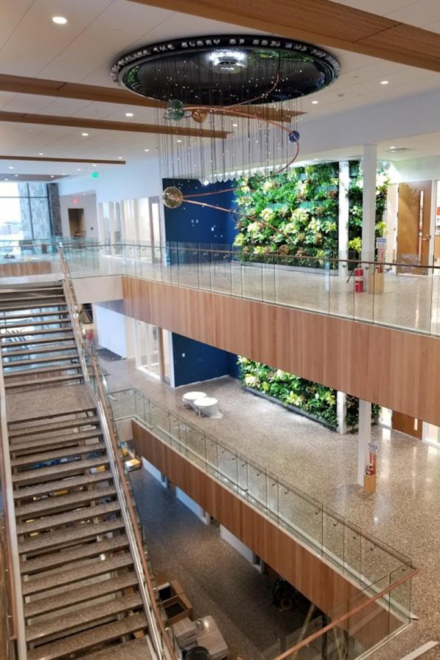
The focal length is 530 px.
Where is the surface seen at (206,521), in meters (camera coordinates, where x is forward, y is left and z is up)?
(14.06, 0.36, -5.03)

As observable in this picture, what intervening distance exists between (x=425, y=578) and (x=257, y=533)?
9.95ft

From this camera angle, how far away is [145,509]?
48.9ft

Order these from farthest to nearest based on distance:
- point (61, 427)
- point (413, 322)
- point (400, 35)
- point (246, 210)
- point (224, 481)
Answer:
point (246, 210) > point (224, 481) > point (61, 427) > point (413, 322) > point (400, 35)

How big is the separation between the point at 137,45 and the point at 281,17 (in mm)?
2119

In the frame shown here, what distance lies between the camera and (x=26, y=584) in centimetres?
714

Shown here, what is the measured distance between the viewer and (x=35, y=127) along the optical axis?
1148 centimetres

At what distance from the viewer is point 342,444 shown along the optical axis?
42.4 ft

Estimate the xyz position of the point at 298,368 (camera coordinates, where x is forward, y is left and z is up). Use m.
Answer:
(9.36, -1.38, -0.67)

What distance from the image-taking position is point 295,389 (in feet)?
50.0

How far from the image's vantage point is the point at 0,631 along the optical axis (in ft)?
10.7

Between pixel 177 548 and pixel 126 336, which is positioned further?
pixel 126 336

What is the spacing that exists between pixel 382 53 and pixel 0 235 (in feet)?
78.4

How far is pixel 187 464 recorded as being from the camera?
468 inches

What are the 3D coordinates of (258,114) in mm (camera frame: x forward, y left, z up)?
(10758, -775, 4332)

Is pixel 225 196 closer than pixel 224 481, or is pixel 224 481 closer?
pixel 224 481

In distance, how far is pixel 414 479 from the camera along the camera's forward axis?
10.5 m

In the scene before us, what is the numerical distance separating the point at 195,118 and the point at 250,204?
9.81m

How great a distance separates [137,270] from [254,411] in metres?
5.34

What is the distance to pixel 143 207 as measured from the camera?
1989cm

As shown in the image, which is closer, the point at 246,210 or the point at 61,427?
the point at 61,427

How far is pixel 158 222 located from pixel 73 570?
13.7m

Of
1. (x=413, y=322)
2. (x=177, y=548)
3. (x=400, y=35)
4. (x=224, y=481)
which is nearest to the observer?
(x=400, y=35)
